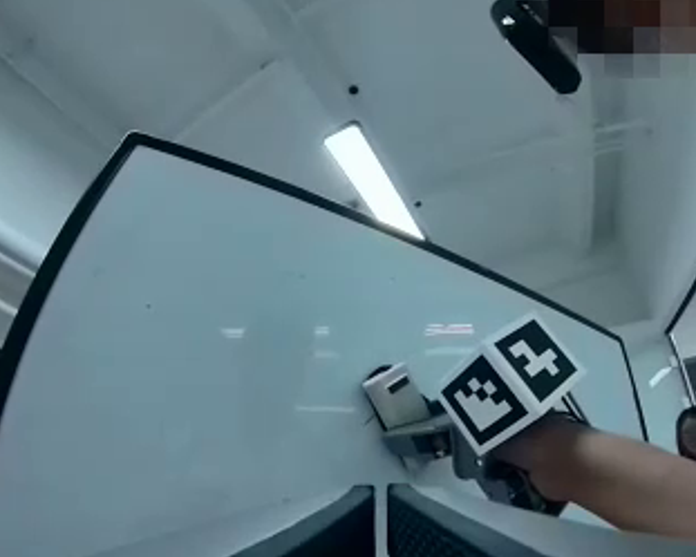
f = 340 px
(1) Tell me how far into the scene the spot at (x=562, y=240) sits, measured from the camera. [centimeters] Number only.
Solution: 285.2
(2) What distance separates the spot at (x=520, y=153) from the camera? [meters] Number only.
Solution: 2.186
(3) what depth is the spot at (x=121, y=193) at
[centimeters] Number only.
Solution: 36.3
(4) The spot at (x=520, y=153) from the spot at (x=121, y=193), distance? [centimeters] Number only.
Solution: 247.0
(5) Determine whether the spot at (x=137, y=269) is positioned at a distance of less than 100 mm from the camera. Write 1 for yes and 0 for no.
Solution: 0
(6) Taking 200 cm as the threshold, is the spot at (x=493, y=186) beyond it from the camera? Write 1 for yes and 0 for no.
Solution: 1
